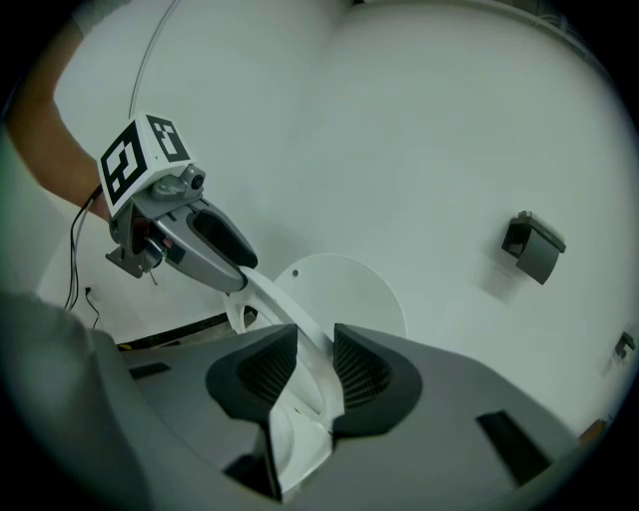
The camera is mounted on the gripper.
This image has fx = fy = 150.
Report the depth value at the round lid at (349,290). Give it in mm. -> 291
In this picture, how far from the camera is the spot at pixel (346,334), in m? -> 0.093
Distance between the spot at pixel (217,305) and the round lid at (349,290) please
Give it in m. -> 0.890
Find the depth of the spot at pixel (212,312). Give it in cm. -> 78.2
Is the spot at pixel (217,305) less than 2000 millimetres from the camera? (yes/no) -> yes
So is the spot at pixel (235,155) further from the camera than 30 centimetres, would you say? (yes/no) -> yes
